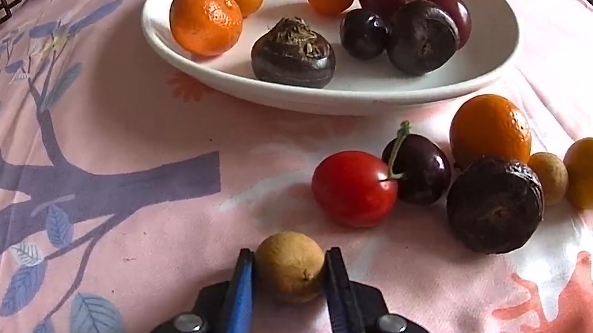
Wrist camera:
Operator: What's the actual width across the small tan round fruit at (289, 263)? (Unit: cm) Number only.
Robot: 2.2
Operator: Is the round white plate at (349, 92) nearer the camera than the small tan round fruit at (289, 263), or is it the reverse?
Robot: small tan round fruit
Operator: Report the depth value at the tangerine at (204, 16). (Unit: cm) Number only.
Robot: 17.0
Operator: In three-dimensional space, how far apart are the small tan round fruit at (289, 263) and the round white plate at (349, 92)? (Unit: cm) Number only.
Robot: 6.8
